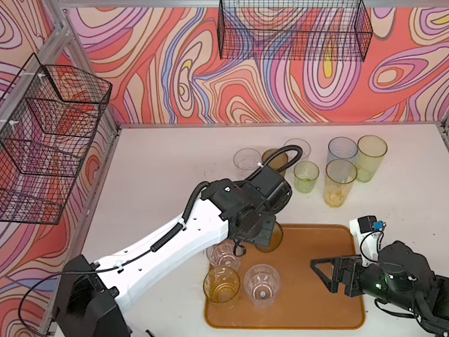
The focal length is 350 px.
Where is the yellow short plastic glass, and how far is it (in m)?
(221, 286), 0.872 m
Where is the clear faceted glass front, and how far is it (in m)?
(262, 281), 0.861 m
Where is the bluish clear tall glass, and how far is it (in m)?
(341, 147), 1.017 m
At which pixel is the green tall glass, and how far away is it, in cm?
(372, 149), 98.8 cm
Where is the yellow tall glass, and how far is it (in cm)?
(339, 182), 90.9 cm
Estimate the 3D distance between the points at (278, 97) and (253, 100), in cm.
8.8
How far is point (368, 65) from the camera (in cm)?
110.4
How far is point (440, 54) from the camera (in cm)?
107.0
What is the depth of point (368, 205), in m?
1.028
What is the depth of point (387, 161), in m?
1.001
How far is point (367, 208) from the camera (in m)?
1.033
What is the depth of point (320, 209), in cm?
102.9
